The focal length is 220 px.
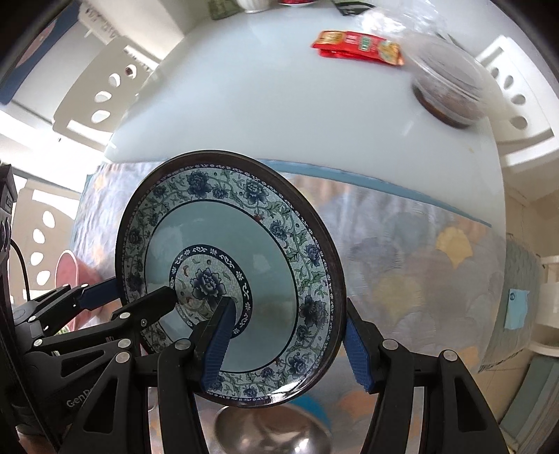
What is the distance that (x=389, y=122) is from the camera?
0.744 feet

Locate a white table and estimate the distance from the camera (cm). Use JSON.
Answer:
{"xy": [279, 105], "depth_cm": 25.6}

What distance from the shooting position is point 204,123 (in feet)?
0.91

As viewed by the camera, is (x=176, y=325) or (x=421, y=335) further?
(x=421, y=335)

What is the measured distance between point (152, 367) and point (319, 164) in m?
0.24

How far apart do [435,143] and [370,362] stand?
0.29m

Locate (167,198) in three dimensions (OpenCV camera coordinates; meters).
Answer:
(-0.082, -0.035, 0.140)

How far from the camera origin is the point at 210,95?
28.3 cm

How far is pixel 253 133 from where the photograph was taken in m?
0.26

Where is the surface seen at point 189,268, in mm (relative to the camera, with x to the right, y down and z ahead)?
(-64, 16, 143)

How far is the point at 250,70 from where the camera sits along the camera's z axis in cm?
27.6

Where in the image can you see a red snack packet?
(356, 45)

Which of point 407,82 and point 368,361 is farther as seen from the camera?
point 407,82

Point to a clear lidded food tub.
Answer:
[450, 94]

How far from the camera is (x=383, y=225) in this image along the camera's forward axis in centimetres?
21.8

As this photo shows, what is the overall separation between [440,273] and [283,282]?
0.20 meters

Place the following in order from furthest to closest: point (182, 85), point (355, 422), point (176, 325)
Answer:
point (182, 85) > point (355, 422) > point (176, 325)

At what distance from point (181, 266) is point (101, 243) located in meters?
0.30

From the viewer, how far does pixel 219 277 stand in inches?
5.42

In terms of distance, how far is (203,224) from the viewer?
13.4 centimetres
